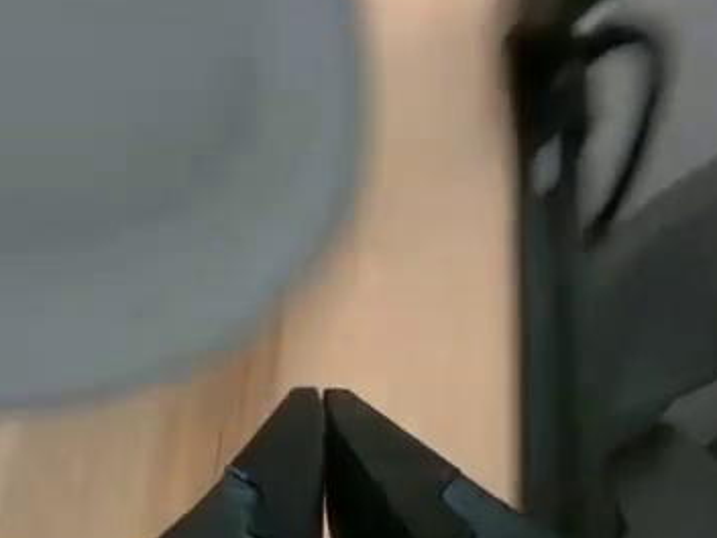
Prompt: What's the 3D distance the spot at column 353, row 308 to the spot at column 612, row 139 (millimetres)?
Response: Just about 88 mm.

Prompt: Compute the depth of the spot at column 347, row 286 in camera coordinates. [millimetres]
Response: I'd estimate 183 mm.

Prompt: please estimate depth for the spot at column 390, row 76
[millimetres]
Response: Estimated at 213 mm.

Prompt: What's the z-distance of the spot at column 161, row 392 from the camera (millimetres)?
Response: Estimated at 172 mm.

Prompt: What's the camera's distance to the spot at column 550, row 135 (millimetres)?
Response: Depth: 197 mm.

